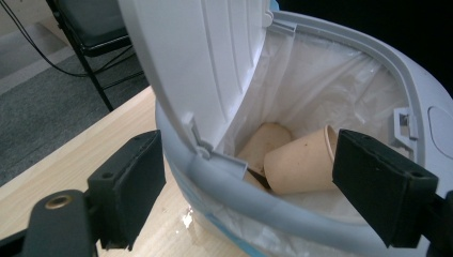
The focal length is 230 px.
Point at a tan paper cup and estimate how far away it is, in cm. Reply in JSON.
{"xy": [299, 163], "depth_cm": 25.6}
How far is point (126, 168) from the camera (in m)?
0.069
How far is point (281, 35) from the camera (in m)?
0.230
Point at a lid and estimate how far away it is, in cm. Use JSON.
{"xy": [186, 75], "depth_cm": 11.9}
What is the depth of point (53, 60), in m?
1.320
